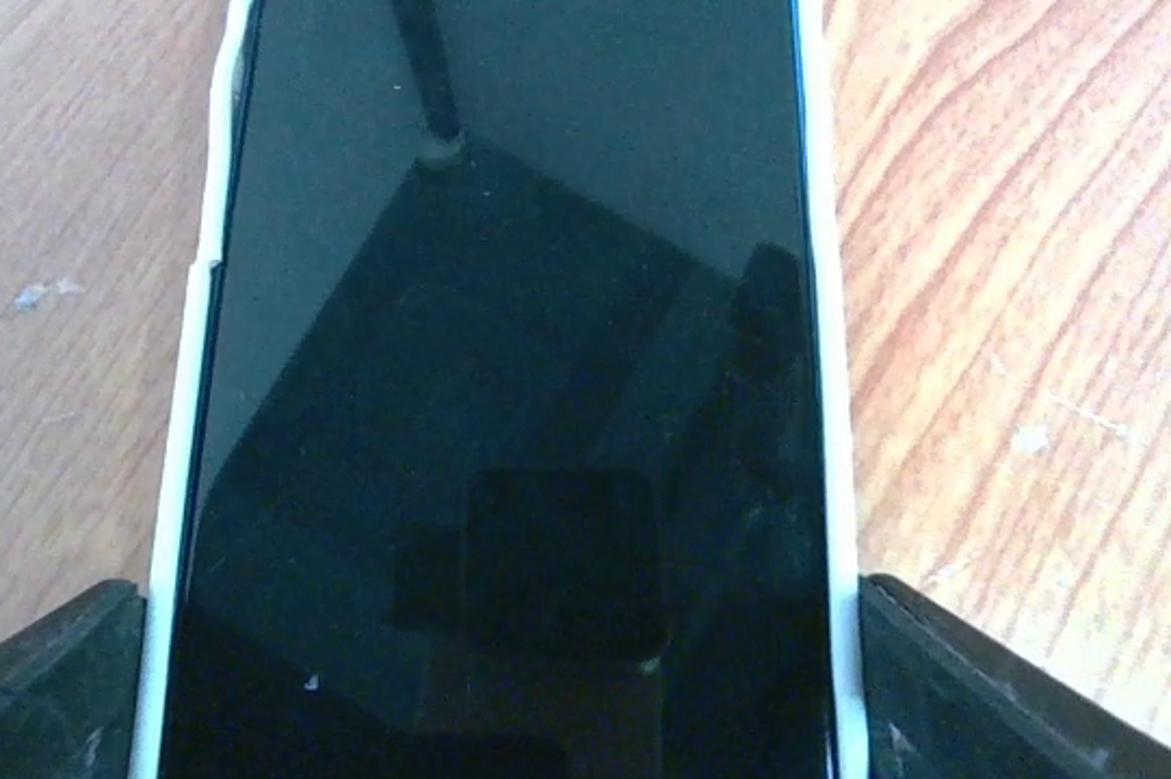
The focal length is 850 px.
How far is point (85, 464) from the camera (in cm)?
10.5
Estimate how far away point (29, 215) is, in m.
0.115
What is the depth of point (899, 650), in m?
0.077
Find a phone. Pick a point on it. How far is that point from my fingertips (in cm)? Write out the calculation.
Where the fingertips would meet: at (491, 632), depth ≈ 9.5 cm
Phone: at (503, 570), depth ≈ 9.3 cm
Ahead = object depth - fingertip depth = 9.3 - 9.5 = -0.2 cm
Right of the fingertips ≈ 0.1 cm
Down from the fingertips ≈ -0.8 cm
Total distance = √(ahead² + right² + down²) = √((-0.2)² + 0.1² + (-0.8)²) = 0.8 cm
